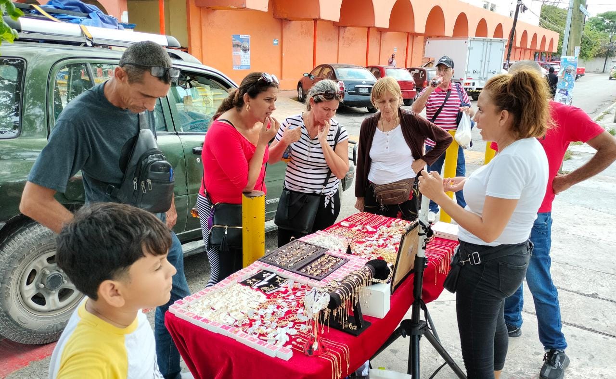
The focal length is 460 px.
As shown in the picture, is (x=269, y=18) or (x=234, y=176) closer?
(x=234, y=176)

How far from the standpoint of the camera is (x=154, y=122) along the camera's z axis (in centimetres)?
274

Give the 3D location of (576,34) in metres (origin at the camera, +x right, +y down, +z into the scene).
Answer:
(5.55, -3.20, 9.45)

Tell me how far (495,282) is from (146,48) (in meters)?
2.02

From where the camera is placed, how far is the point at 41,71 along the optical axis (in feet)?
10.3

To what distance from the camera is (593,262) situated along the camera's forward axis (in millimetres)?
4930

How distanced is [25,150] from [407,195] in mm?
2752

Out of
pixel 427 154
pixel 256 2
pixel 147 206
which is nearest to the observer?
pixel 147 206

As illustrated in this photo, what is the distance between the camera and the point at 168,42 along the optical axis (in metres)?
4.37

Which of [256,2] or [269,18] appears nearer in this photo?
[256,2]

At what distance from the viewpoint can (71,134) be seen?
2062 mm

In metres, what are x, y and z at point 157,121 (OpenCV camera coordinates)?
(-1.26, -0.57, 3.84)

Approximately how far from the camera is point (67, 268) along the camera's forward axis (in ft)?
4.61

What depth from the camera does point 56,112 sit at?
3.23 metres

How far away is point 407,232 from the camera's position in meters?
2.31

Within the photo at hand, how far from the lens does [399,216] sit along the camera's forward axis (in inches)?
147

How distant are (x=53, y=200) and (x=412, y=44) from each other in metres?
29.9

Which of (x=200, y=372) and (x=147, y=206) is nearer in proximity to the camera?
(x=200, y=372)

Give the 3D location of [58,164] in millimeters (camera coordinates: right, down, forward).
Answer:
(-1102, -109, 2018)

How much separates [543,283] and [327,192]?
5.19 ft

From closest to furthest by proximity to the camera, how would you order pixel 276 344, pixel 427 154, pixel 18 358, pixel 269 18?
pixel 276 344, pixel 18 358, pixel 427 154, pixel 269 18

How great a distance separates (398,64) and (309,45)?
9.41 m

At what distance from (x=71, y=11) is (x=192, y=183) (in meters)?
2.03
